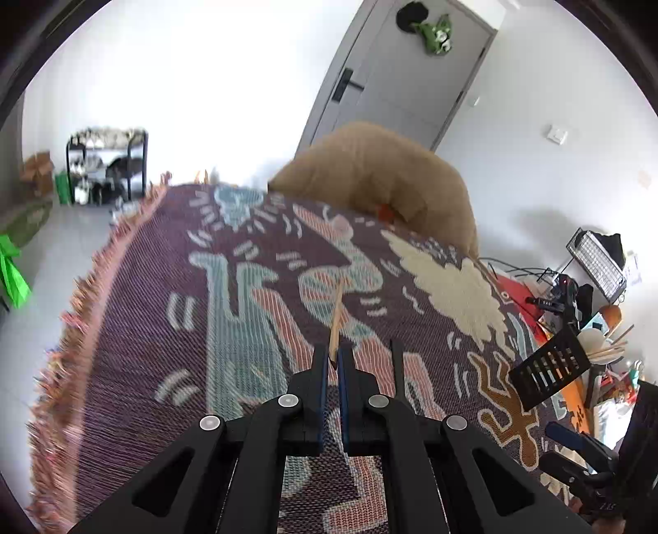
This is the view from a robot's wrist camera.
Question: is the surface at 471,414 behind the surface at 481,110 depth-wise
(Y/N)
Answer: N

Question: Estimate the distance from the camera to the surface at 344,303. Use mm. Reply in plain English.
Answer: Maybe 271mm.

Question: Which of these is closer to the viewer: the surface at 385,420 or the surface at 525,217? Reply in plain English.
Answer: The surface at 385,420 is nearer the lens.

